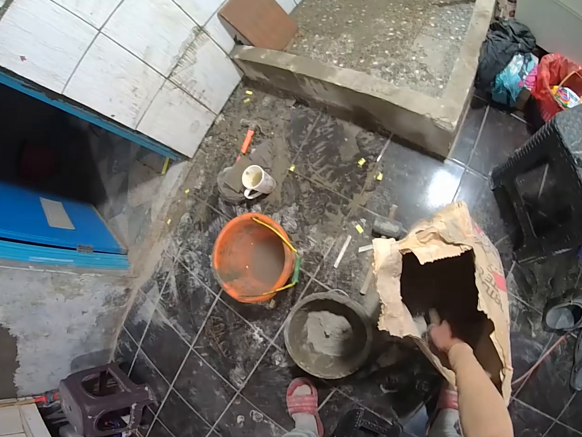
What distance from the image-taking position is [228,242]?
39.46 inches

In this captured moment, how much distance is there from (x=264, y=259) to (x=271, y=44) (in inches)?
38.05

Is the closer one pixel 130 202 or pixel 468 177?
pixel 468 177

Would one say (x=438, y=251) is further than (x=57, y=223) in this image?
No

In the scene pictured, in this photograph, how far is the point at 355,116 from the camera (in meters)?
1.051

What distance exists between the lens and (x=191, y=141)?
1.230 m

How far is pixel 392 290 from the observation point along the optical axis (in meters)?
0.434

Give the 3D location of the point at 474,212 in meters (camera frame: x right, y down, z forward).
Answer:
(0.633, -0.021, 0.837)

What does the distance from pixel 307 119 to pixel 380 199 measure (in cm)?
45.6

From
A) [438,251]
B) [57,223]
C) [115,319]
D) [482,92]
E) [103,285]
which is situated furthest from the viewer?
[115,319]

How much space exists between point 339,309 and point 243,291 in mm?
327

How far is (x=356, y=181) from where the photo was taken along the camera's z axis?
1.020 metres

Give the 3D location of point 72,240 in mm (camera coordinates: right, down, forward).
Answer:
(-1087, 109, 1115)

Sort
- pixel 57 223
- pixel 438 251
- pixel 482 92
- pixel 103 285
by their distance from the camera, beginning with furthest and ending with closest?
1. pixel 103 285
2. pixel 57 223
3. pixel 482 92
4. pixel 438 251

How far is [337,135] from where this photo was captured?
108.2 centimetres

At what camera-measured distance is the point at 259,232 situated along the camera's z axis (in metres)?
1.047

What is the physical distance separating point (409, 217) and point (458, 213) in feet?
1.714

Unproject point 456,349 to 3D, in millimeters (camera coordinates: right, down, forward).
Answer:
(339, 266, 468)

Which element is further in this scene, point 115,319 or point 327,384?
point 115,319

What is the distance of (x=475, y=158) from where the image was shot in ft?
2.830

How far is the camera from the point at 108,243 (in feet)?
4.291

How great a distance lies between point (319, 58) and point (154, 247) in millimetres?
1191

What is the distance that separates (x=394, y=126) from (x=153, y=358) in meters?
1.597
